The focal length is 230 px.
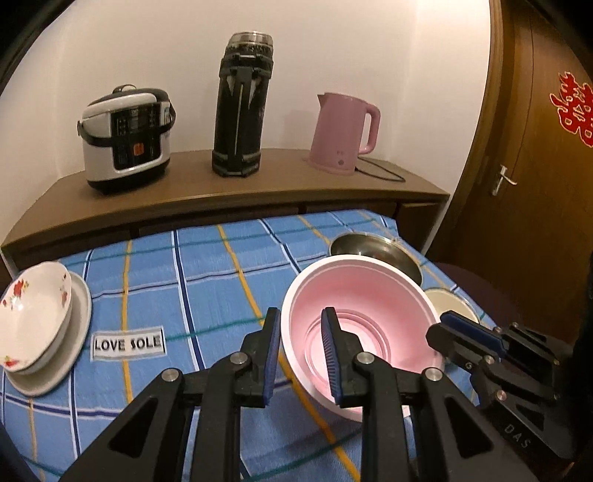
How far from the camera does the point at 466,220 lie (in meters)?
0.832

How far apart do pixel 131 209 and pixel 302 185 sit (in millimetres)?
342

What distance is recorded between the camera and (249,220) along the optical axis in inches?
17.04

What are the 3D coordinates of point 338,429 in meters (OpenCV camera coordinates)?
(0.035, 0.152, 0.156)

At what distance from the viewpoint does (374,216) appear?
52.9 centimetres

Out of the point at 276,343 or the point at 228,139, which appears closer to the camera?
the point at 276,343

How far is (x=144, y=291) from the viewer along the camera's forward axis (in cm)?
23.4

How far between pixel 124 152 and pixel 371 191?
570 mm

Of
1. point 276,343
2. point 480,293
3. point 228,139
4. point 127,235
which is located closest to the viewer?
point 276,343

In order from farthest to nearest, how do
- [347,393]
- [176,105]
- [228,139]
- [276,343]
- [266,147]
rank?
[266,147], [176,105], [228,139], [276,343], [347,393]

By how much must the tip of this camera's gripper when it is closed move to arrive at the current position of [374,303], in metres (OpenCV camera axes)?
(0.062, 0.004, 0.047)

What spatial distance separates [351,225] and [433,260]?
2.279 feet

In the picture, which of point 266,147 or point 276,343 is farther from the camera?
point 266,147

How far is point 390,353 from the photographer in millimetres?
160

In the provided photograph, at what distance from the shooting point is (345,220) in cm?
46.9

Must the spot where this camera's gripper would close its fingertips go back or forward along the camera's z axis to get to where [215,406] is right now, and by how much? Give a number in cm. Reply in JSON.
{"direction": "back", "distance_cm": 7.6}

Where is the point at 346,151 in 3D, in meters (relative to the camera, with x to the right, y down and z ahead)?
(0.130, -0.284, 0.569)

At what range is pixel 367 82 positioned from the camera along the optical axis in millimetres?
724

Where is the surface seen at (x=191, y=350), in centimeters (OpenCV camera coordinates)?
(-10.7, 9.4, 19.7)

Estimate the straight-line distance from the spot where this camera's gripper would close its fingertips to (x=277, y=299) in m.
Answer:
0.146

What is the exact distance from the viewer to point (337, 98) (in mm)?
486

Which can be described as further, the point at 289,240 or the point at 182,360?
the point at 289,240

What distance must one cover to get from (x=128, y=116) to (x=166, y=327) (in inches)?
14.28

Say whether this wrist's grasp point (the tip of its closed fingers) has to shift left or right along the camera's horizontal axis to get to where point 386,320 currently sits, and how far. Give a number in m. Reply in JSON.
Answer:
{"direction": "right", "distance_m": 0.072}

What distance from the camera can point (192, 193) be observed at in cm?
36.6

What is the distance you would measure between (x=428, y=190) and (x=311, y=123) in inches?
19.86

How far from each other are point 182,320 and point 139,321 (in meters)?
0.053
